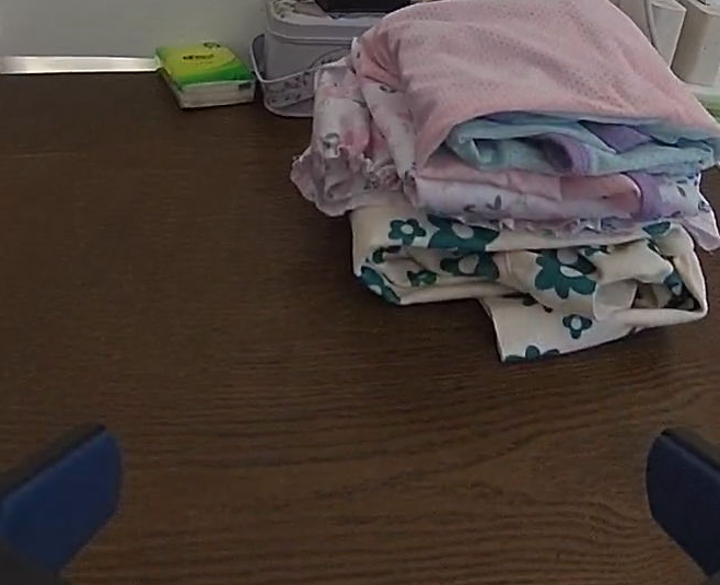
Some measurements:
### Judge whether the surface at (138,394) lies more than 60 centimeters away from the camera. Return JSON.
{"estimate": false}

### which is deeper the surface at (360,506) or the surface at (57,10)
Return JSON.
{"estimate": "surface at (57,10)"}

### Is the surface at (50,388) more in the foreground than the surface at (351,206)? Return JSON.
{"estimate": true}

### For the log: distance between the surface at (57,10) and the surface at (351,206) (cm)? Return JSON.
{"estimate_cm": 28.4}

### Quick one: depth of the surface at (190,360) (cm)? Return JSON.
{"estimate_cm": 31.3}

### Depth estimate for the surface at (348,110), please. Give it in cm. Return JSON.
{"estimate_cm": 35.3}

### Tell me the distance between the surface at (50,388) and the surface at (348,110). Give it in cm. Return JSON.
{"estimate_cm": 17.2}

